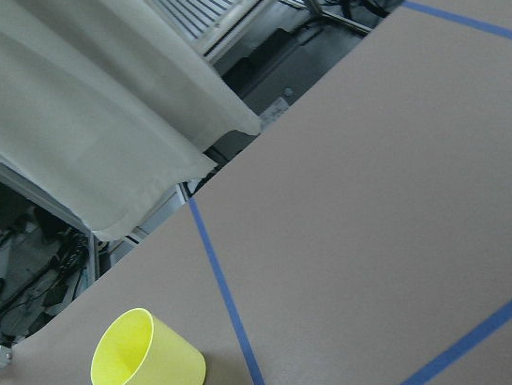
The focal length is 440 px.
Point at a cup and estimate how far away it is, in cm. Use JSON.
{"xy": [144, 362], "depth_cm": 37.6}
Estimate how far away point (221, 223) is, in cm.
55.2
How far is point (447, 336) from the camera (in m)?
0.330
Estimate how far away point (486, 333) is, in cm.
31.6
